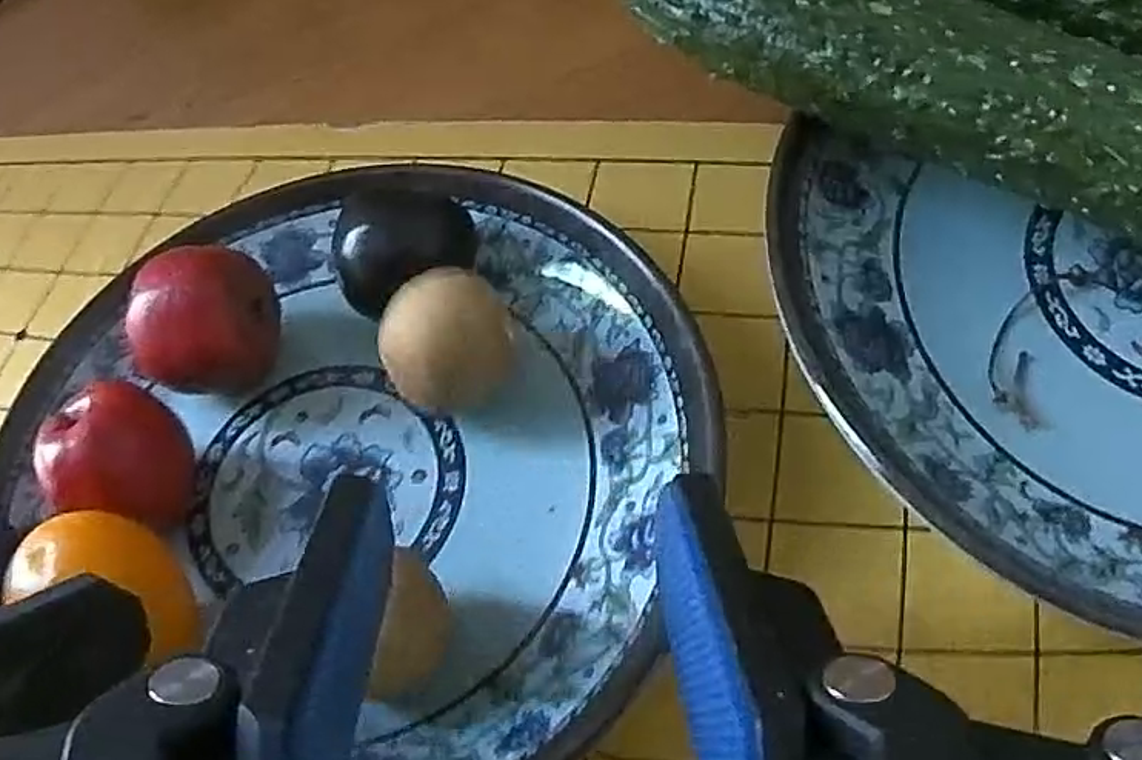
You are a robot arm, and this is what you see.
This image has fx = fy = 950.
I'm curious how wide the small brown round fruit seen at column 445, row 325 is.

2.4 cm.

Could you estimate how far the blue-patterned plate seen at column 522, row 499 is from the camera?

16.2 cm.

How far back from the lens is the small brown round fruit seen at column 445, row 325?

16.7 cm.

